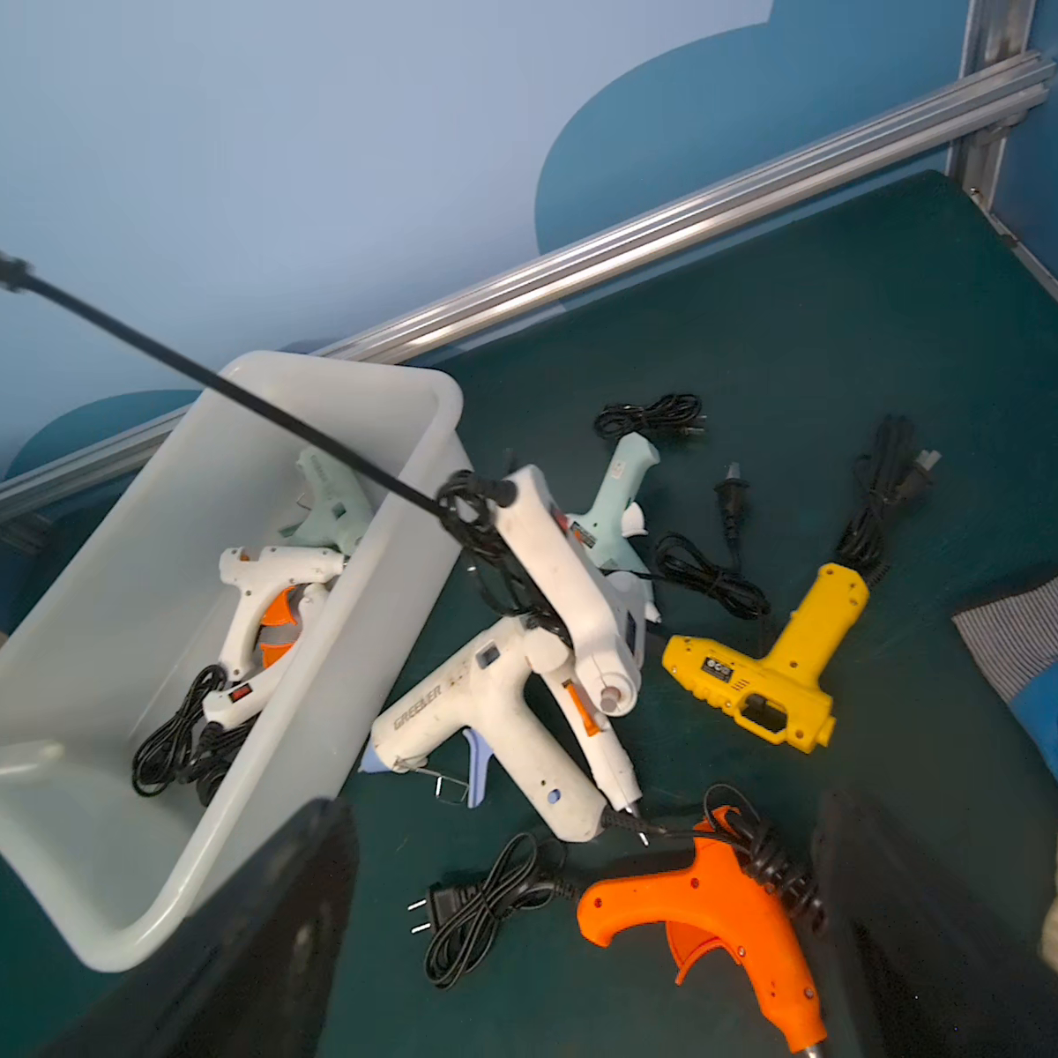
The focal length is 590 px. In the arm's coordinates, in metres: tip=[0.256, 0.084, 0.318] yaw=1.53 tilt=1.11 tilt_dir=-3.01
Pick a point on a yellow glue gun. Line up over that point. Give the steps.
Yellow glue gun: pixel (770, 696)
Spot straight below the gripper: (756, 923)
Offset right in the picture: about 0.029 m
Offset up in the picture: about 0.108 m
Picture right, in the arm's axes = (cos(yaw), sin(yaw)) = (cos(1.53), sin(1.53)) = (0.041, 0.999)
Picture up, in the arm's axes = (-sin(yaw), cos(yaw)) = (-0.999, 0.041)
Move = offset right * picture right + offset up * picture up = 0.029 * (0.041, 0.999) + 0.108 * (-0.999, 0.041) = (-0.107, 0.033) m
Target = tip + move = (0.256, 0.084) + (-0.107, 0.033) = (0.149, 0.117) m
Length of the move = sqrt((-0.107)^2 + 0.033^2) = 0.112 m
Lined up already (within 0.02 m)? 0.112 >= 0.02, so no
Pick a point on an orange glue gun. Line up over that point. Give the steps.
Orange glue gun: pixel (717, 909)
Spot straight below the gripper: (756, 923)
Offset right in the picture: about -0.019 m
Offset up in the picture: about 0.006 m
Picture right, in the arm's axes = (cos(yaw), sin(yaw)) = (cos(1.53), sin(1.53)) = (0.041, 0.999)
Picture up, in the arm's axes = (-sin(yaw), cos(yaw)) = (-0.999, 0.041)
Move = offset right * picture right + offset up * picture up = -0.019 * (0.041, 0.999) + 0.006 * (-0.999, 0.041) = (-0.007, -0.019) m
Target = tip + move = (0.256, 0.084) + (-0.007, -0.019) = (0.249, 0.065) m
Length of the move = sqrt((-0.007)^2 + (-0.019)^2) = 0.02025 m
Lined up already (within 0.02 m)? 0.02025 >= 0.02, so no
